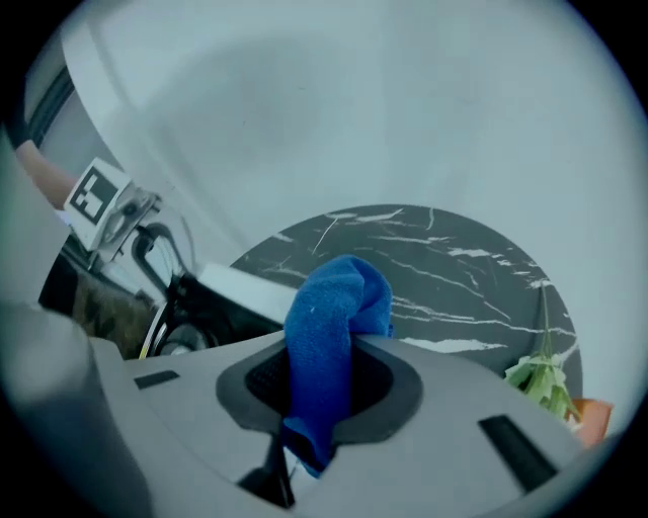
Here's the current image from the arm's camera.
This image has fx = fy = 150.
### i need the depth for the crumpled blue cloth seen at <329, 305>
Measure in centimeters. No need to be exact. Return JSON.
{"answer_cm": 8}

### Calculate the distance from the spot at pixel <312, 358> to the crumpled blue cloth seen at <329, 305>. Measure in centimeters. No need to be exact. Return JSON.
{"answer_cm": 3}

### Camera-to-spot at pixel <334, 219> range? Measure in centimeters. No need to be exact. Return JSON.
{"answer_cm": 30}

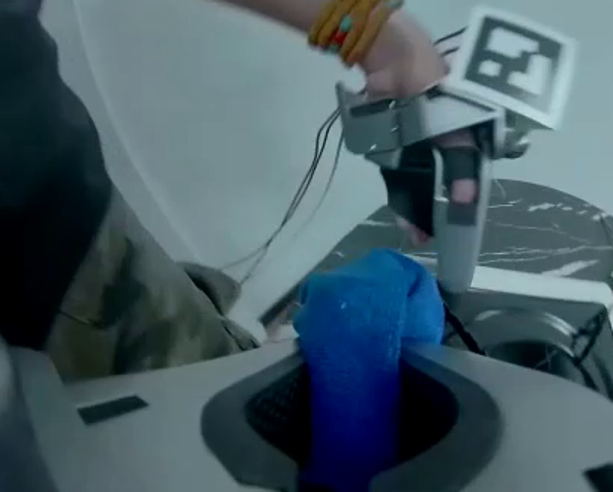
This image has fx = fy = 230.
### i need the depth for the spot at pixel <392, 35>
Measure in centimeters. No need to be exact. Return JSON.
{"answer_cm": 10}

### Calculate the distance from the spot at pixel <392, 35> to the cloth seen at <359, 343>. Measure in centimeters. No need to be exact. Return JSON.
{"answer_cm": 18}

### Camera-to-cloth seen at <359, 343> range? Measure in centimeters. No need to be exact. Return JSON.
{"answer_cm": 8}

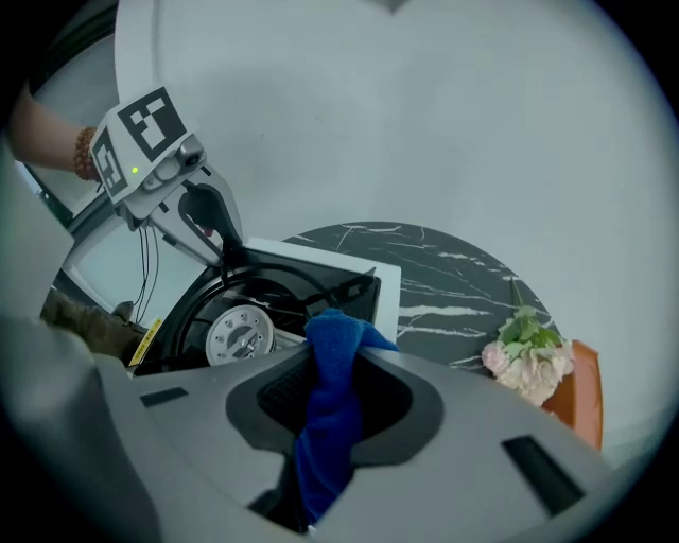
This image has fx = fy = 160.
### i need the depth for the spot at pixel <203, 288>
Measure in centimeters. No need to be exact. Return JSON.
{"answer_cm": 16}

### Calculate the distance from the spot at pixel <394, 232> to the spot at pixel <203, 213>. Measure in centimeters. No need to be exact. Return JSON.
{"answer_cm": 37}

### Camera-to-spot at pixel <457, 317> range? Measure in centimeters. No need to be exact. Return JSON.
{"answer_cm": 22}

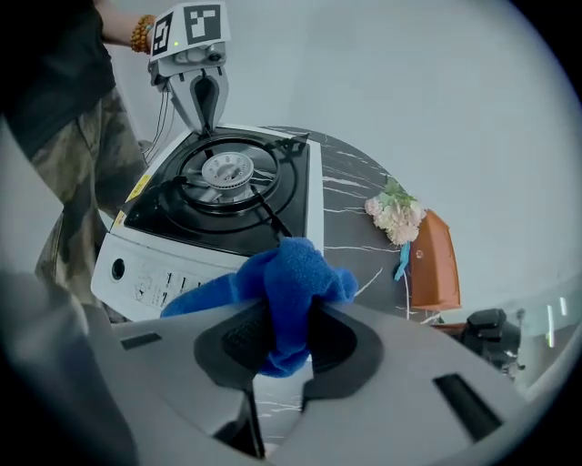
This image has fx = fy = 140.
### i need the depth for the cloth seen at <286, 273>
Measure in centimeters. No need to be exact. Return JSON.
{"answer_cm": 9}

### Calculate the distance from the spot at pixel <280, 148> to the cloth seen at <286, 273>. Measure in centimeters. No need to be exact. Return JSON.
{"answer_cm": 19}

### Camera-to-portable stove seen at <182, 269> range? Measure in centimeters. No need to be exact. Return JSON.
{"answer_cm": 10}

